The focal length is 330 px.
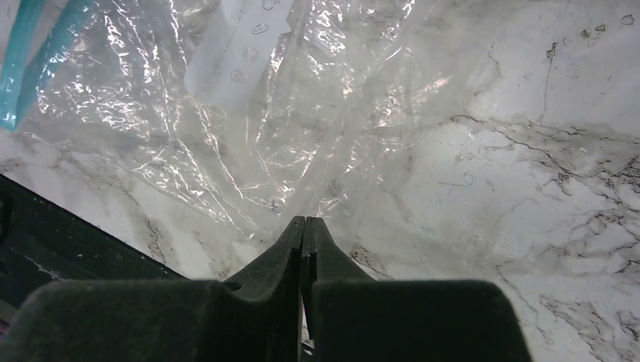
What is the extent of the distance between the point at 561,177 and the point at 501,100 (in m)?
0.06

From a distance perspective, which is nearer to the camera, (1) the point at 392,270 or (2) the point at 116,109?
(1) the point at 392,270

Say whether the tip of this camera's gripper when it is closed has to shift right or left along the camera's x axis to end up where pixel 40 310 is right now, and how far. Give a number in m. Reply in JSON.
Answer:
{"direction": "left", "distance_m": 0.021}

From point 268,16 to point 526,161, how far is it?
0.19 m

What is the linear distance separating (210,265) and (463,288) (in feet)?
0.84

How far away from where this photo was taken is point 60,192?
290 mm

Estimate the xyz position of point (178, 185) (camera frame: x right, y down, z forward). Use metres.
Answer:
(-0.114, 0.002, 0.257)

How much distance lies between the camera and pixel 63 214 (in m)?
0.29

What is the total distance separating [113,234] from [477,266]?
0.29 meters

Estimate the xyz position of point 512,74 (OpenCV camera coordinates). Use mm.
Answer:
(109, -63, 187)

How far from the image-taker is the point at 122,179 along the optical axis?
270mm

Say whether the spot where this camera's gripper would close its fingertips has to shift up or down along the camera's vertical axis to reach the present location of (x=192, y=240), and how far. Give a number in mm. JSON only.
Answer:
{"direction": "down", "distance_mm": 28}

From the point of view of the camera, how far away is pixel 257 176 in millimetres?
238

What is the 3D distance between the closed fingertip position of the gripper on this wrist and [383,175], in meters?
0.08

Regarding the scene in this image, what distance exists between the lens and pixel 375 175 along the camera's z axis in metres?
0.22

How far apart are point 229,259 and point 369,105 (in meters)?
0.16

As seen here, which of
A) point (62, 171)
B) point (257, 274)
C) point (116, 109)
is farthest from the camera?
point (62, 171)

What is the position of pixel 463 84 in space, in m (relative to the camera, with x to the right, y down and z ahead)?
(0.084, -0.059, 0.194)

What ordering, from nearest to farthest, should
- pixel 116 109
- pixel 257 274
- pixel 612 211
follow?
pixel 257 274 → pixel 612 211 → pixel 116 109

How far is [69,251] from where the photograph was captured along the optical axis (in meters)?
0.30

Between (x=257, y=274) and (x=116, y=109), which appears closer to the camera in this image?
(x=257, y=274)

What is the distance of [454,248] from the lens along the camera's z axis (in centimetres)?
21.1

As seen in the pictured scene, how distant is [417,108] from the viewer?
20.3 centimetres

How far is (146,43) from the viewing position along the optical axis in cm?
24.4

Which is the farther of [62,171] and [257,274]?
[62,171]

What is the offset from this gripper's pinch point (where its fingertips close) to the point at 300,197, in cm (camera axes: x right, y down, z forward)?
(-0.9, -0.8, 8.3)

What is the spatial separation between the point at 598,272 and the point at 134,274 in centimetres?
34.2
